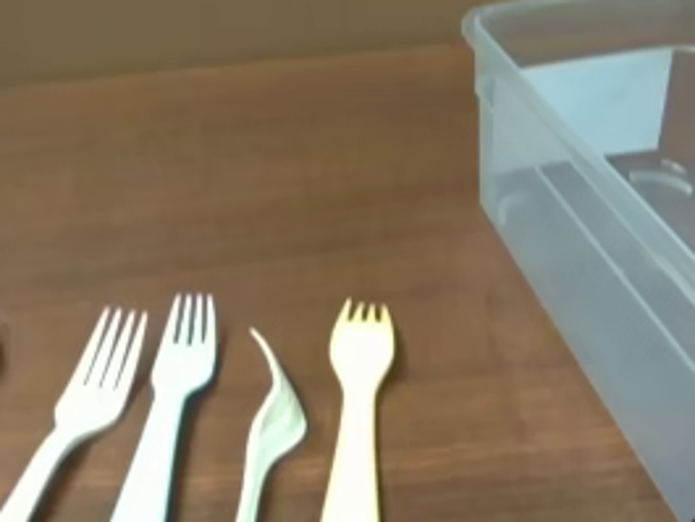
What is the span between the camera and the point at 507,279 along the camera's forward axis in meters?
0.396

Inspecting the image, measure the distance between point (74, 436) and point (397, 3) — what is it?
0.396m

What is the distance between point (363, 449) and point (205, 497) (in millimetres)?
59

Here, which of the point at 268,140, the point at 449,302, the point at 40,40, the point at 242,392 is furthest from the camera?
the point at 40,40

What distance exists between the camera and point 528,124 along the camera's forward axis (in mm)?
333

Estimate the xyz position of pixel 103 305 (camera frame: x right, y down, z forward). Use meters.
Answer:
(-0.114, 0.021, 0.391)

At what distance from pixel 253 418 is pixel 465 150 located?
227 mm

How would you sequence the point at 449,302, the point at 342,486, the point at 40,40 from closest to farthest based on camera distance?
the point at 342,486, the point at 449,302, the point at 40,40

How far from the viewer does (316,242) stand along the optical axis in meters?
0.425

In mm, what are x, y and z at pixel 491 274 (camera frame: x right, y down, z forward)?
(65, 6, 398)

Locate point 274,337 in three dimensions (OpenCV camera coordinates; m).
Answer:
(-0.033, 0.033, 0.370)

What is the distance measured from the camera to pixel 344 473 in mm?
305

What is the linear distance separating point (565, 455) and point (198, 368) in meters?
0.146

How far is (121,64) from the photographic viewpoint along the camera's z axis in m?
0.601

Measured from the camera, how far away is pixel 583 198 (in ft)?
0.980

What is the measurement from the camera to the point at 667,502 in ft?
0.968

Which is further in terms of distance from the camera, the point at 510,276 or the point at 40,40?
the point at 40,40

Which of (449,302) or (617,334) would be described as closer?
(617,334)

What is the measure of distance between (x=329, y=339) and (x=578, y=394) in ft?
0.338

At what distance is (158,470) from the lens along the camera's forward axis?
0.306 m

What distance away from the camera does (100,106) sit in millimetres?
565

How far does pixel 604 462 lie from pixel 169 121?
1.136 feet

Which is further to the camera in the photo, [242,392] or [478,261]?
[478,261]
